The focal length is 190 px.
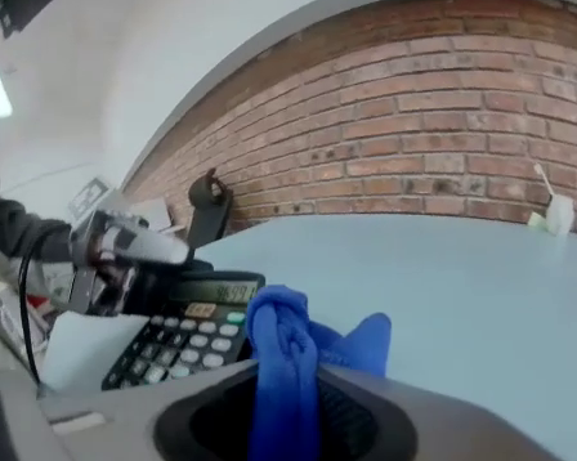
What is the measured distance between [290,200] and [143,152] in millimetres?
1538

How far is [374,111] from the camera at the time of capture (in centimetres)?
54.0

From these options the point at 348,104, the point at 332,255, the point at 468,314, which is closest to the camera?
the point at 468,314

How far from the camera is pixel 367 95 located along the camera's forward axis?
1.763 feet

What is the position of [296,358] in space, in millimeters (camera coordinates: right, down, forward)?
(4, 65, 86)

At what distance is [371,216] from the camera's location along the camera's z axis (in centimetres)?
58.7

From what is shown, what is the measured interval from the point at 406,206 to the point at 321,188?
29.7 cm

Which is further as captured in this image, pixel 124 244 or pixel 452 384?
pixel 124 244

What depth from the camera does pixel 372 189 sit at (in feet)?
1.974

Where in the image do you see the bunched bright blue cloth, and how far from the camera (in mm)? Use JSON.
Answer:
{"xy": [285, 349], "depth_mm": 88}

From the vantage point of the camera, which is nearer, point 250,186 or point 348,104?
point 348,104

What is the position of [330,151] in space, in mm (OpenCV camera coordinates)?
(141, -274, 658)

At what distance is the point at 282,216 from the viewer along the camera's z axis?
32.53 inches

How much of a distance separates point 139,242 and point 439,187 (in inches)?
26.12

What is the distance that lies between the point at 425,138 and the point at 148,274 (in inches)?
26.70

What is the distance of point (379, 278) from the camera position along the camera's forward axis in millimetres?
245

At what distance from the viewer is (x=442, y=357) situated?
0.110 metres

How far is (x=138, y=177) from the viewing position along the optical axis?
1997 mm
